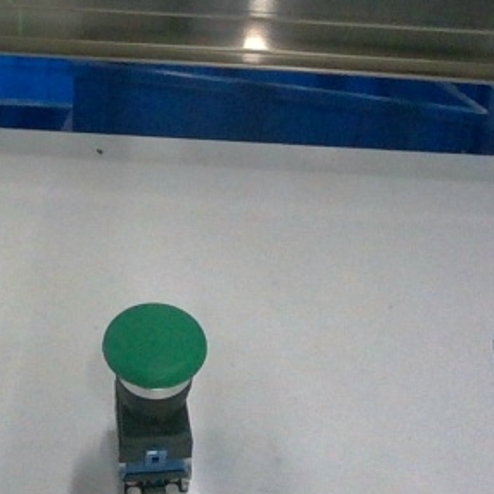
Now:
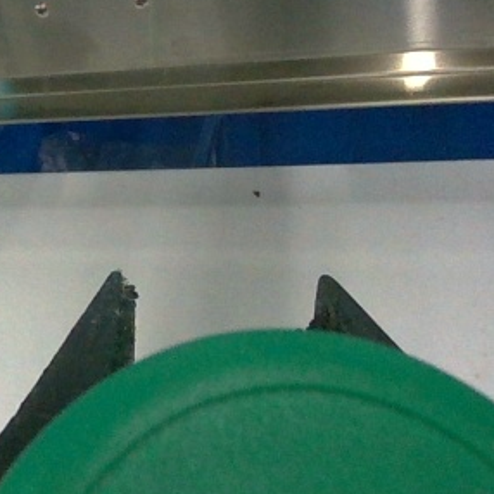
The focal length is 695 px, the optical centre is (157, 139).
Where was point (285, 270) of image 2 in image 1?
[119, 205]
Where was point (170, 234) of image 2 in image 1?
[15, 174]
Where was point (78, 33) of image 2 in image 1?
out of view
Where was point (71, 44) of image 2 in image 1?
out of view
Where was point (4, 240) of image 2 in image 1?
out of view
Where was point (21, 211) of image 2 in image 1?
out of view
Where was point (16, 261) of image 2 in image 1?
out of view
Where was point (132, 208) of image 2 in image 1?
out of view
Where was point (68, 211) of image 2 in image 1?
out of view
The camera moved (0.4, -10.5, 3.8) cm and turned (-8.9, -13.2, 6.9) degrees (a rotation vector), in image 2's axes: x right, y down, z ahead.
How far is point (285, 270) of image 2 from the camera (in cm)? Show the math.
In image 1: (119, 205)
Lens distortion: small
Corrected for the turn = (119, 205) rotated by (8.9, 13.2, -6.9) degrees = (282, 91)
Disparity in y = 91 - 270 = -179 px
Pixels from centre = 91 - 139 = -48 px
Depth = (focal length × move down - pixels from centre × move ahead) / disparity = (695 × (-10.5) - (-48) × 3.8) / (-179) = (-7297.5 - (-182.4)) / (-179) = -7115.1 / (-179) = 39.7 cm
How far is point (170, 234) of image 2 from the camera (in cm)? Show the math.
In image 1: (15, 174)
Lens distortion: small
Corrected for the turn = (15, 174) rotated by (8.9, 13.2, -6.9) degrees = (175, 73)
Disparity in y = 73 - 234 = -161 px
Pixels from centre = 73 - 139 = -66 px
Depth = (focal length × move down - pixels from centre × move ahead) / disparity = (695 × (-10.5) - (-66) × 3.8) / (-161) = (-7297.5 - (-250.8)) / (-161) = -7046.7 / (-161) = 43.8 cm
